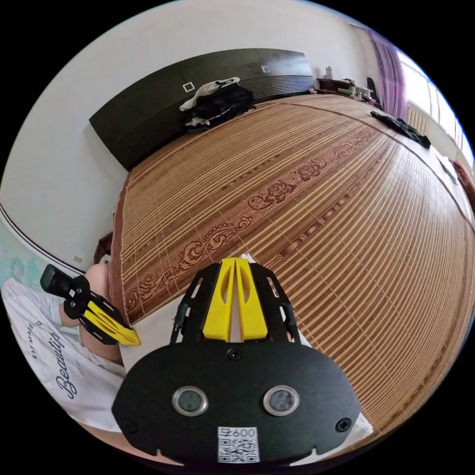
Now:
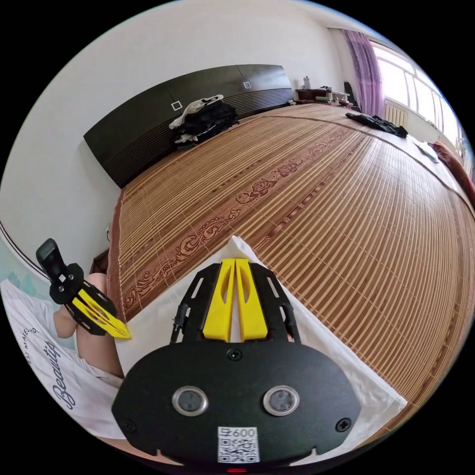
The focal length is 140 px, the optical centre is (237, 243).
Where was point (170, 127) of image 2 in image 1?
[181, 109]
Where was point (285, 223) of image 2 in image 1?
[301, 241]
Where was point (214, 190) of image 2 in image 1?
[224, 187]
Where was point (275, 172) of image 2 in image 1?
[295, 174]
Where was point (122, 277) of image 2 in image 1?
[124, 276]
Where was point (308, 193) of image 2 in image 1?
[331, 206]
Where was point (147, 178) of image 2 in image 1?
[153, 163]
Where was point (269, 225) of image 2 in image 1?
[283, 241]
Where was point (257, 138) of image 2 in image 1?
[275, 127]
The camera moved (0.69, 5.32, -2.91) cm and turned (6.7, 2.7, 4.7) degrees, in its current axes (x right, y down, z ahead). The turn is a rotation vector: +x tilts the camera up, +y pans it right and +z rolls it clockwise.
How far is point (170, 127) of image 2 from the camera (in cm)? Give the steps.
In image 1: (181, 109)
Lens distortion: too large to triangulate
Estimated depth ≈ 70.4 cm
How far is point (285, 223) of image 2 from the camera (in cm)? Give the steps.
In image 1: (301, 241)
Lens distortion: small
Without the rotation = (301, 241) rotated by (-6.7, -2.7, -4.7) degrees = (294, 252)
Shift in y = 252 - 223 = 29 px
Pixels from centre = 252 - 243 = 9 px
Depth = (focal length · move down - pixels from centre · move ahead) / shift = (140 · 5.32 - 9 · (-2.91)) / 29 = (744.8 - (-26.19)) / 29 = 770.99 / 29 = 26.6 cm
